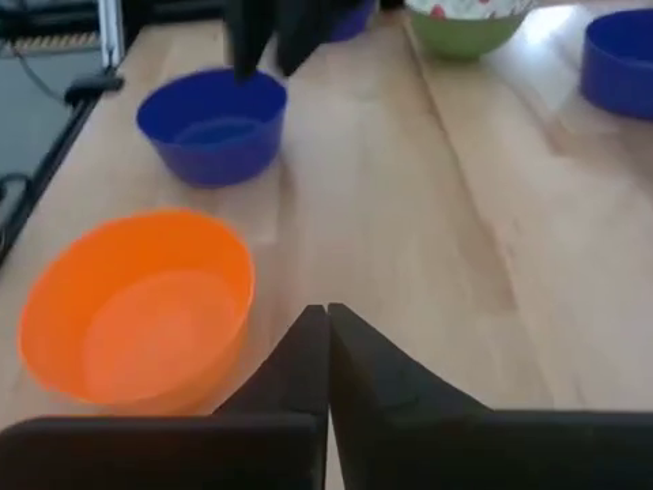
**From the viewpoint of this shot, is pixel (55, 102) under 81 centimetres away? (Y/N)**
Y.

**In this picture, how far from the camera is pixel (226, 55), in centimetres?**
49.8 centimetres.

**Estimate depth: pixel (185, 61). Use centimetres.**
49.0 centimetres.

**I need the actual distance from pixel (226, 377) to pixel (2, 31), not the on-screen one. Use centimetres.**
63.2 centimetres.

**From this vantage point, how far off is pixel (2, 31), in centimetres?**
56.6 centimetres.

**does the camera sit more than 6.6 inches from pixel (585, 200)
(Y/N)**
Y.

